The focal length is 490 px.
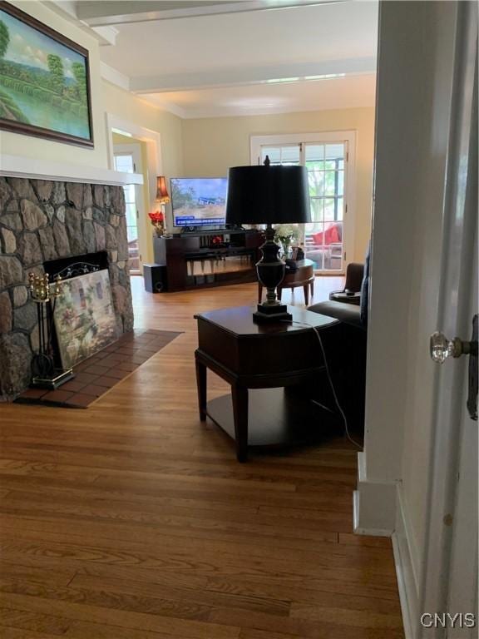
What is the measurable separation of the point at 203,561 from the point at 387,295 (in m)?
1.06

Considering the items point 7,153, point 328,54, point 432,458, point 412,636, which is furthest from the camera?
point 328,54

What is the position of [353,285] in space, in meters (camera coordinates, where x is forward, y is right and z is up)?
(3.91, 0.90, 0.27)

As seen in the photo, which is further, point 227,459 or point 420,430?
point 227,459

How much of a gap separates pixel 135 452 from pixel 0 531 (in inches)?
27.3

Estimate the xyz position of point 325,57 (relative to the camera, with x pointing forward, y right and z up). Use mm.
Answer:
(5148, 900, 2735)

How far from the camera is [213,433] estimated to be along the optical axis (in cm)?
254

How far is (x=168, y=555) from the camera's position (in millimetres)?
1662

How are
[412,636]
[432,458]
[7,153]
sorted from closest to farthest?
[432,458] → [412,636] → [7,153]

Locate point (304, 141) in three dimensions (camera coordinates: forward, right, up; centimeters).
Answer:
(766, 102, 276)

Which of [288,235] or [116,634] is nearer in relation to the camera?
[116,634]

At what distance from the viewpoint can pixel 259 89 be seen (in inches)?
252

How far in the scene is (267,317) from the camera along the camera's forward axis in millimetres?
2314

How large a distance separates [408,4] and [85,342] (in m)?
3.08

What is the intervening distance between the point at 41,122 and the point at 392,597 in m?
3.27

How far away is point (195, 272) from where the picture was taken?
700 cm

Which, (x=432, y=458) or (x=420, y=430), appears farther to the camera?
(x=420, y=430)

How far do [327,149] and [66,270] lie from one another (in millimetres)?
5294

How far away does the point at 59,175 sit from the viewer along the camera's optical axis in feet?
10.9

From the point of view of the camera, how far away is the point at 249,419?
8.25 feet

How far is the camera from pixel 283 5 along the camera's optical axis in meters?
3.33

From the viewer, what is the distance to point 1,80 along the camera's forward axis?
9.32 feet

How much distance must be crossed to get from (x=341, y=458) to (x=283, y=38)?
3.92 m
